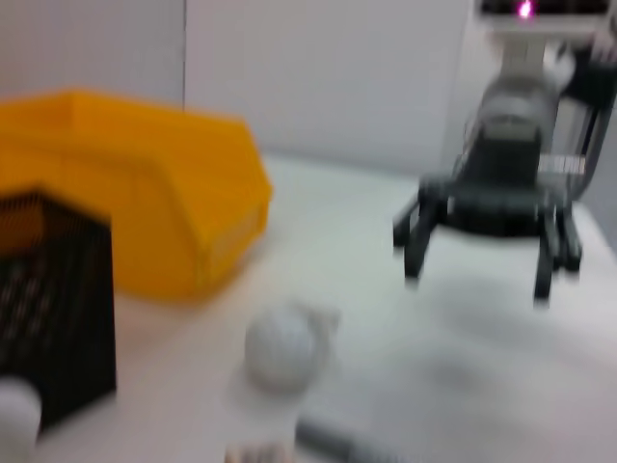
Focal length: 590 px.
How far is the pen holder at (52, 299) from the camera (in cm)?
33.4
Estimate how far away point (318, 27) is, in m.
0.839
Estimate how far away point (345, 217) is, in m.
0.676
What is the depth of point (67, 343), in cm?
31.9
